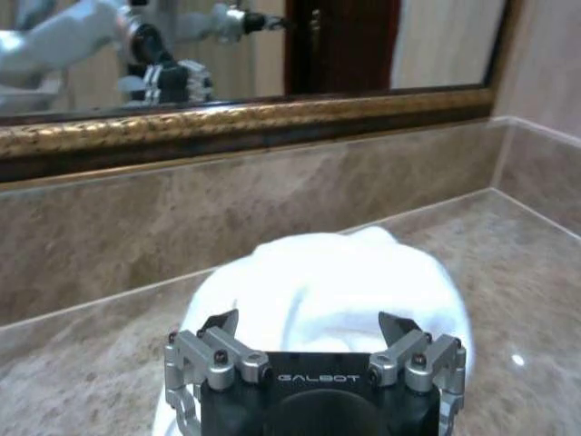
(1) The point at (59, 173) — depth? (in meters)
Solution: The camera sees the point at (59, 173) at a depth of 0.310 m.
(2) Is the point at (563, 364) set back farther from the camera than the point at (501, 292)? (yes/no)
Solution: No
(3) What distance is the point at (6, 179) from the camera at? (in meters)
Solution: The z-distance from the camera to the point at (6, 179) is 0.291 m.
